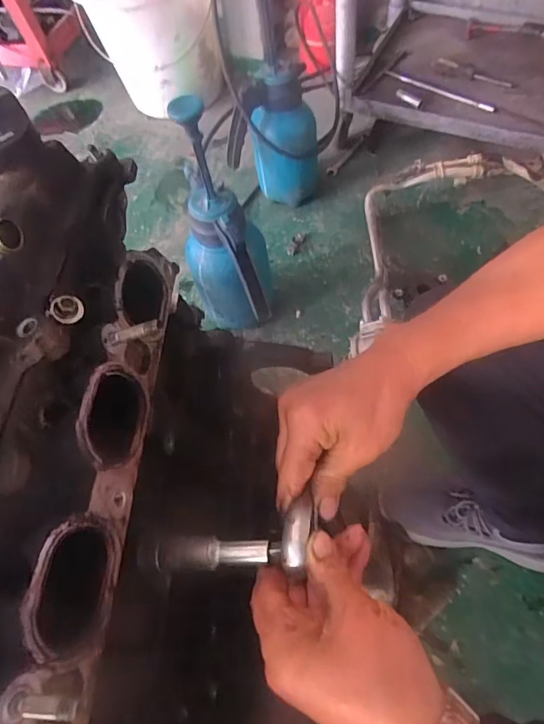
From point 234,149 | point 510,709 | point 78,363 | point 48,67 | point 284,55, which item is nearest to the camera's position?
point 78,363

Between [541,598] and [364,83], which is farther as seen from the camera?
[364,83]

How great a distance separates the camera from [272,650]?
25.2 cm

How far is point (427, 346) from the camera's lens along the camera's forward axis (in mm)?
318

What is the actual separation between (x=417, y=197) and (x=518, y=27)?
0.53 m

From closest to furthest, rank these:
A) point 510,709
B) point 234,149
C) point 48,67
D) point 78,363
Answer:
point 78,363 → point 510,709 → point 234,149 → point 48,67

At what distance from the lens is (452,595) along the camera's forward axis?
2.176 ft

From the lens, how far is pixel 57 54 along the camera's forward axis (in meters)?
1.18

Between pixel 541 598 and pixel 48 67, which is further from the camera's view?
pixel 48 67

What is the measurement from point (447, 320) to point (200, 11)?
1.00 m

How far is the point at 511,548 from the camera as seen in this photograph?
0.63m

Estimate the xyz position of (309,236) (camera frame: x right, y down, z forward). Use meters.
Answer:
(0.082, -0.271, 1.007)

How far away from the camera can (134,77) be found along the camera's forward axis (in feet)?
3.71

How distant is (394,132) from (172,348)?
0.95 m

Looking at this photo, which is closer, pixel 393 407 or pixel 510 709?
pixel 393 407

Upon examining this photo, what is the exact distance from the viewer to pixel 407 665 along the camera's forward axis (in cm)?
23.0

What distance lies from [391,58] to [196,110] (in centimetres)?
76.5

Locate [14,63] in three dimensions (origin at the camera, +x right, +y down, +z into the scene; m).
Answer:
(-0.644, -0.755, 1.213)

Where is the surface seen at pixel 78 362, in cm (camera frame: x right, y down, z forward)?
(-11.7, -0.1, 30.1)

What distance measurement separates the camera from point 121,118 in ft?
4.32

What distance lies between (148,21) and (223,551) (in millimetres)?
1066

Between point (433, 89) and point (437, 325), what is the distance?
0.94 metres

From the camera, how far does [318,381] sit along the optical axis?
0.33 metres
